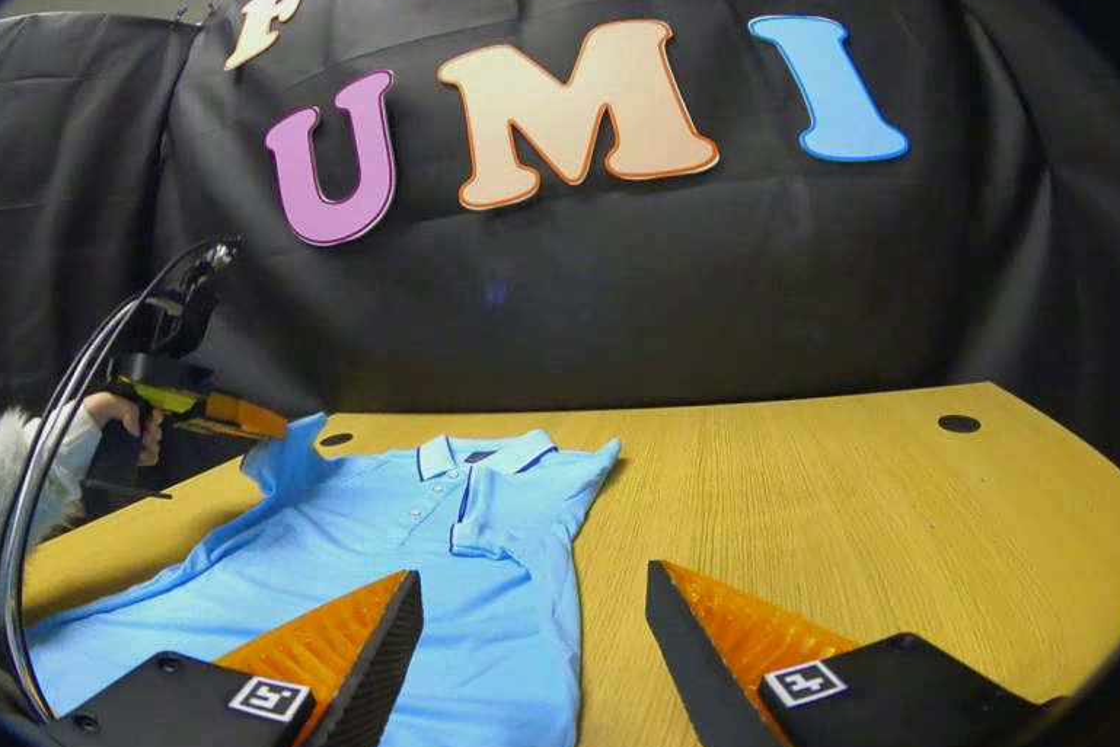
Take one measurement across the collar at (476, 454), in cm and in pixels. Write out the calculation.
Physical size ≈ 16.9 cm
Endpoints: (417, 459), (555, 448)
Size in the image = √((555 - 417)² + (459 - 448)²) = 138 px
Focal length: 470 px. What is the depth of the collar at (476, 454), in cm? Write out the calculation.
Depth = focal length × physical size / size in the image = 470 × 16.9 / 138 = 57.6 cm
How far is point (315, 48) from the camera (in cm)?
61.3
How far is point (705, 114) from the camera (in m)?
0.505
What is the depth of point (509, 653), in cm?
23.9
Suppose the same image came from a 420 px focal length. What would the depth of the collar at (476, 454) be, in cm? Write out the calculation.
Depth = focal length × physical size / size in the image = 420 × 16.9 / 138 = 51.4 cm
